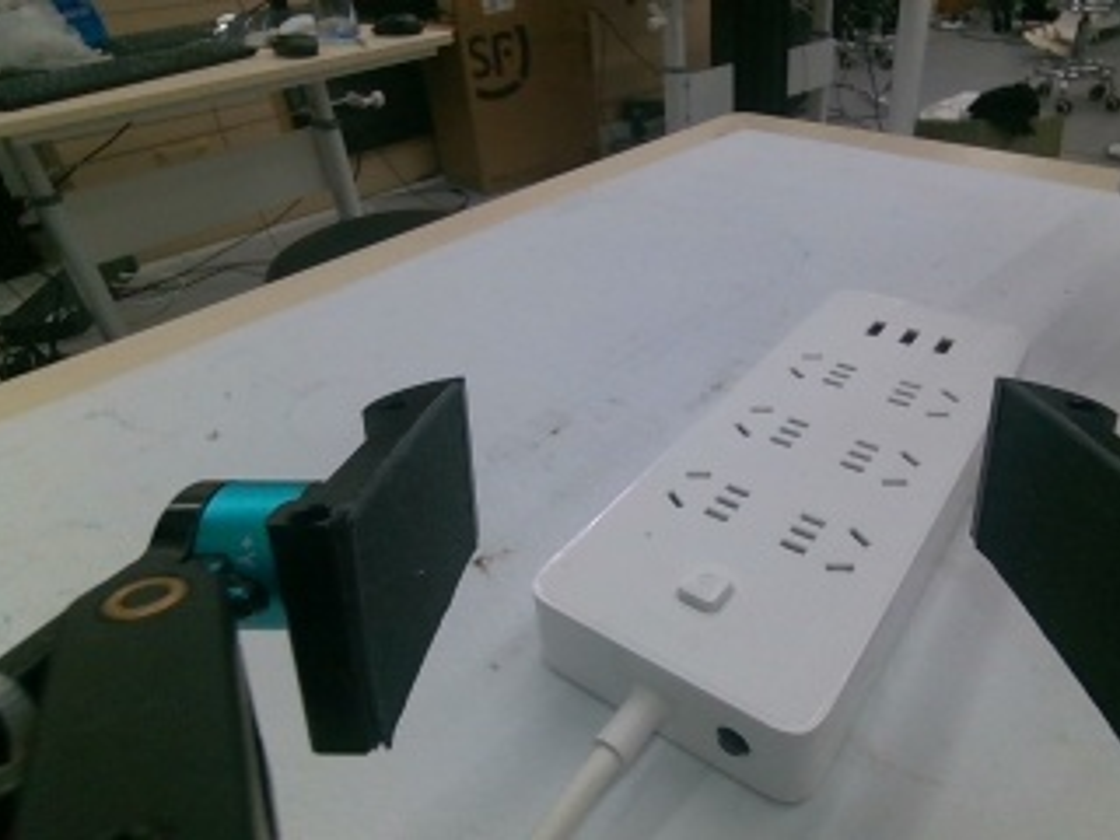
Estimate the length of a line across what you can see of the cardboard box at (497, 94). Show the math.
Actual span ≈ 57.6 cm
Endpoints: (433, 99), (593, 87)
Span in pixels = √((593 − 433)² + (99 − 87)²) = 160 px
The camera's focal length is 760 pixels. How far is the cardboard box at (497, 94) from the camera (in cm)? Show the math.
Depth = focal length × actual span ÷ span in pixels = 760 × 57.6 ÷ 160 = 273.6 cm
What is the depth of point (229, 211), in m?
1.702
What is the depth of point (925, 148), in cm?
63.6
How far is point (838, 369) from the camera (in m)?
0.290
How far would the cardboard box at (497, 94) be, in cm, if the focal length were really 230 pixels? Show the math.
Depth = focal length × actual span ÷ span in pixels = 230 × 57.6 ÷ 160 = 82.8 cm
